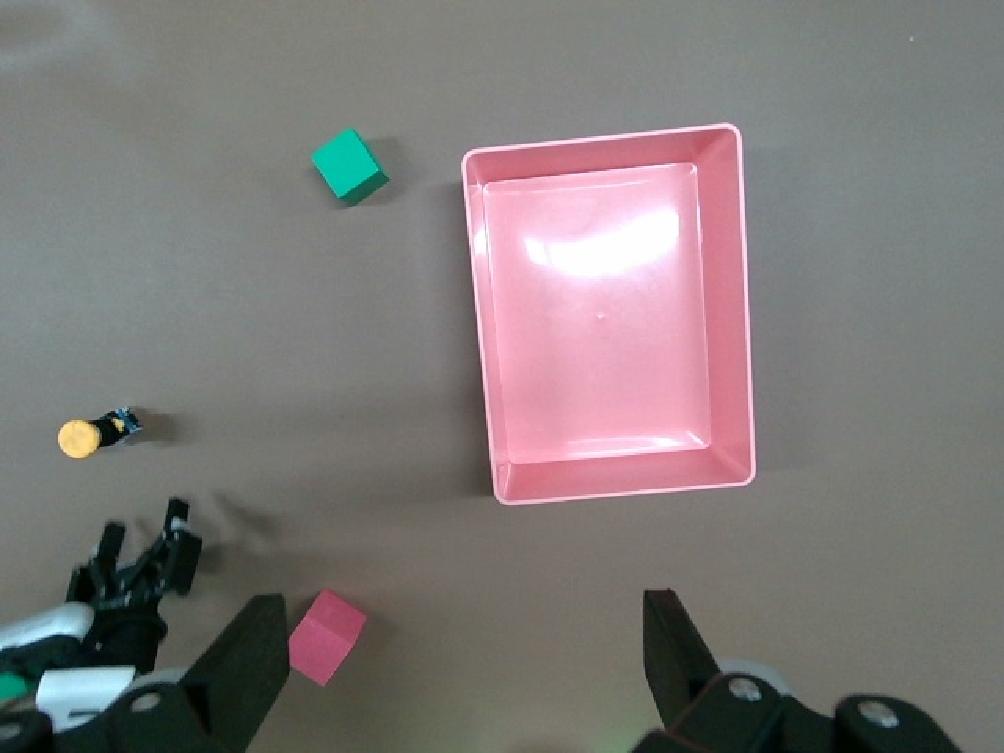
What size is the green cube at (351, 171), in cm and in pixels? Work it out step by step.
Real span ≈ 5.9 cm
Opposite edges: (331, 142), (368, 194)
Span in pixels = √((368 − 331)² + (194 − 142)²) = 64 px
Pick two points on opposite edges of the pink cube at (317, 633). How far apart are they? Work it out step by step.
Real span ≈ 5.8 cm
Opposite edges: (301, 623), (347, 653)
Span in pixels = √((347 − 301)² + (653 − 623)²) = 55 px
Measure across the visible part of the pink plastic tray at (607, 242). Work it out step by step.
Real span ≈ 32.6 cm
Opposite edges: (599, 138), (634, 494)
Span in pixels = √((634 − 599)² + (494 − 138)²) = 358 px
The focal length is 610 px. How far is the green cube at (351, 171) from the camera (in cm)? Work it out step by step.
Distance from the camera = focal length × real span ÷ span in pixels = 610 × 5.9 ÷ 64 = 56.2 cm
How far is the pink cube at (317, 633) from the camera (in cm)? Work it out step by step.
Distance from the camera = focal length × real span ÷ span in pixels = 610 × 5.8 ÷ 55 = 64.3 cm
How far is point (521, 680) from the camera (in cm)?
69.9
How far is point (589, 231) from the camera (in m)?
0.62
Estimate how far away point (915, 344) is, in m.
0.63
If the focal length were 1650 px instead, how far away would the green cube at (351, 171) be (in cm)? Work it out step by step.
Distance from the camera = focal length × real span ÷ span in pixels = 1650 × 5.9 ÷ 64 = 152.1 cm
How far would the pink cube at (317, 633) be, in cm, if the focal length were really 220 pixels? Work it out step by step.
Distance from the camera = focal length × real span ÷ span in pixels = 220 × 5.8 ÷ 55 = 23.2 cm
